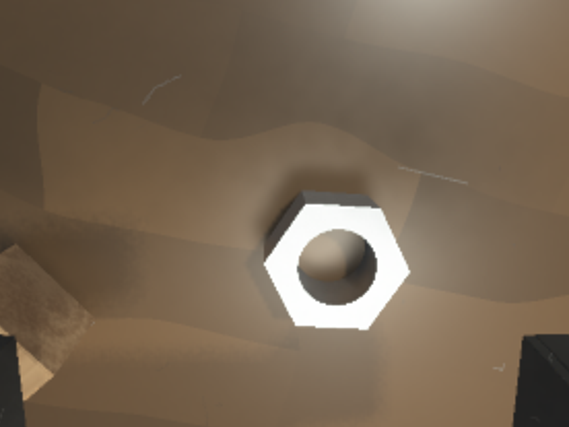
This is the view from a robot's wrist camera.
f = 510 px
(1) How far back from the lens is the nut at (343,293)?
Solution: Roughly 16.6 centimeters.
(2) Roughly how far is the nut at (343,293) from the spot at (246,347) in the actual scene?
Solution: Roughly 4.2 centimeters.
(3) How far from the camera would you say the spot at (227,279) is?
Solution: Roughly 17.6 centimeters.
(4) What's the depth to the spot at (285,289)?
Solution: Roughly 15.6 centimeters.
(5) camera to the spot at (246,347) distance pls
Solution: Roughly 18.2 centimeters.
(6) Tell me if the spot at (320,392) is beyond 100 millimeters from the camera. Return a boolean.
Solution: True
